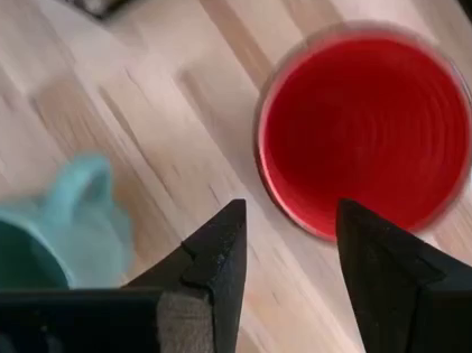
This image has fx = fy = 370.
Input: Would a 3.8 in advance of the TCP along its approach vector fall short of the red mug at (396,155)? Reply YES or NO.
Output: NO.
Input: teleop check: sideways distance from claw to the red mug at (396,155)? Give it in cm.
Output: Right: 5.1 cm.
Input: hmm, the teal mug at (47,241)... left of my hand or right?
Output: Left.
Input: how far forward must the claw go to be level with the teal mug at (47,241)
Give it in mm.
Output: Approximately 32 mm.
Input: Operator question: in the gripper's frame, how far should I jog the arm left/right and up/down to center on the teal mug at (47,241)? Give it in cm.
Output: Left: 10.0 cm, down: 3.3 cm.
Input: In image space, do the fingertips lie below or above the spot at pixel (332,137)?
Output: Below.
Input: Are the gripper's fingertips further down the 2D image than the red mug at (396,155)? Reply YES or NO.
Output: YES.
